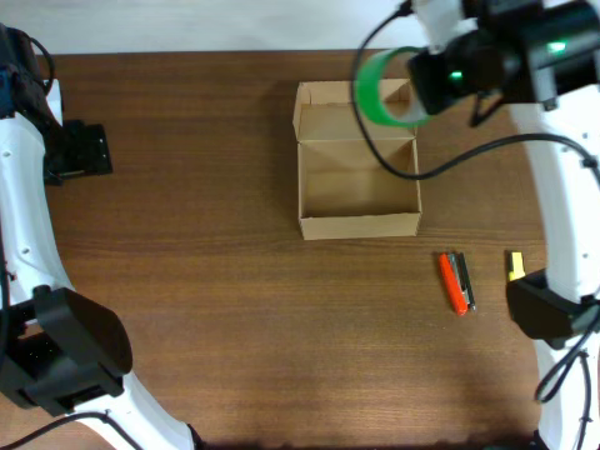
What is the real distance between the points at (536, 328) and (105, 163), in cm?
55.3
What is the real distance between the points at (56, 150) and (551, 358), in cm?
58.9
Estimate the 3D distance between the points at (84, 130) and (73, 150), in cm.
2.9
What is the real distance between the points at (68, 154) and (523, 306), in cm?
55.5
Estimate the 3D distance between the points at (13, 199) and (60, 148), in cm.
19.5
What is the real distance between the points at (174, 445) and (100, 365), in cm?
19.7
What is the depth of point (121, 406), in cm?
54.5
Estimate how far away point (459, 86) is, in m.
0.577
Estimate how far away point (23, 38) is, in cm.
61.4
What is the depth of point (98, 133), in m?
0.736
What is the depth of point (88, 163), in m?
0.699
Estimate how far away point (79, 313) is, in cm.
45.5
